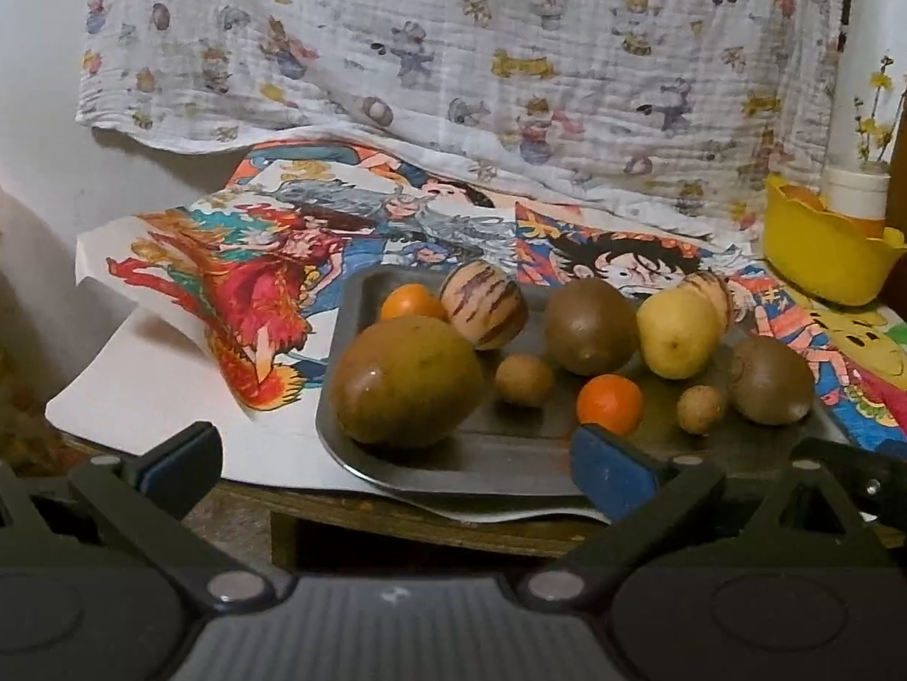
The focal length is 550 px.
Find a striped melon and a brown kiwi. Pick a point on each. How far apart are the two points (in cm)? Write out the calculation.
Striped melon: pixel (483, 304), depth: about 28.5 cm
Brown kiwi: pixel (589, 327), depth: about 27.6 cm
Offset across the image: about 5.8 cm
Depth offset = 28.5 - 27.6 = 0.9 cm
Straight-line distance = sqrt(offset across the image^2 + depth offset^2) = sqrt(5.8^2 + 0.9^2) = 5.9 cm
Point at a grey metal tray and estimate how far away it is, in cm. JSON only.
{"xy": [503, 450], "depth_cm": 23.1}
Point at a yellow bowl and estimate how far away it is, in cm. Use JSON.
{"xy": [818, 251], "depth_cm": 45.1}
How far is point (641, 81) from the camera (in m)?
0.54
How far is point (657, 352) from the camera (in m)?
0.28
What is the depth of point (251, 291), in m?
0.32
